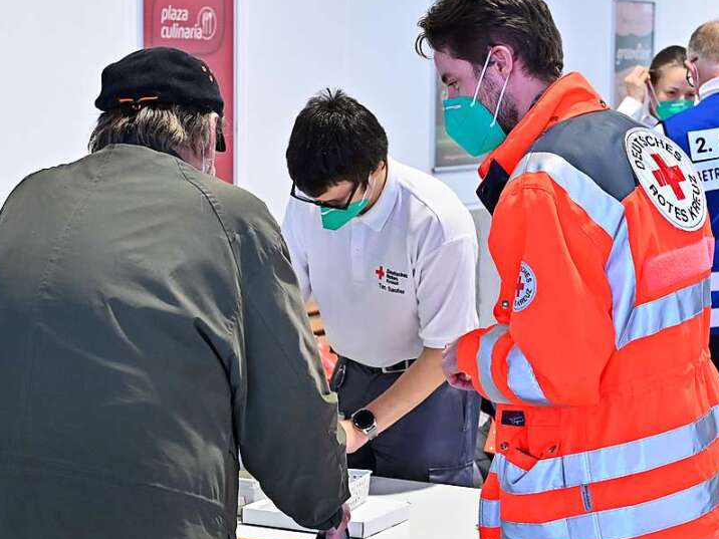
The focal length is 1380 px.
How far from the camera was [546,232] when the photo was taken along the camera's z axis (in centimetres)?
208

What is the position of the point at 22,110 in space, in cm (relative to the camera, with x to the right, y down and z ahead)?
(-122, -57, 497)

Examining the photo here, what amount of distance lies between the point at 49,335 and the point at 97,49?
3.56 meters

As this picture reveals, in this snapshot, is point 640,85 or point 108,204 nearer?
point 108,204

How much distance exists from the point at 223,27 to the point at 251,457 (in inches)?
159

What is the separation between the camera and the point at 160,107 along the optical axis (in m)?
2.05

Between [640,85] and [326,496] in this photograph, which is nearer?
[326,496]

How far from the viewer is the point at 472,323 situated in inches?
129

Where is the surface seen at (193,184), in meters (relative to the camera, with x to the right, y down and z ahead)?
(-0.23, -0.12, 1.95)

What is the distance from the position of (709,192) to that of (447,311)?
1449 millimetres

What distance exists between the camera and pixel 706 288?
229 centimetres

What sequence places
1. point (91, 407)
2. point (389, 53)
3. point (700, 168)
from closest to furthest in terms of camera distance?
1. point (91, 407)
2. point (700, 168)
3. point (389, 53)

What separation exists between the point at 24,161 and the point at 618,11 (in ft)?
16.8

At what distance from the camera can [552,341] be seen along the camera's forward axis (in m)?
2.08

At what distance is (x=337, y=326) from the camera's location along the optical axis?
3.40 meters

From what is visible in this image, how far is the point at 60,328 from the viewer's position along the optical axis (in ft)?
6.04

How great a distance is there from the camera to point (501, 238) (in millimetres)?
2157

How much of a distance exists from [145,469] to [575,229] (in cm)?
74

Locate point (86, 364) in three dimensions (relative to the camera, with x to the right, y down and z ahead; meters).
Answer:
(-0.36, 0.13, 1.83)

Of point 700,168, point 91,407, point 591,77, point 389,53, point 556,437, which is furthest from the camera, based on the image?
point 591,77

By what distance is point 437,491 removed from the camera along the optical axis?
10.3 ft

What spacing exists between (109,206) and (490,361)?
671 mm
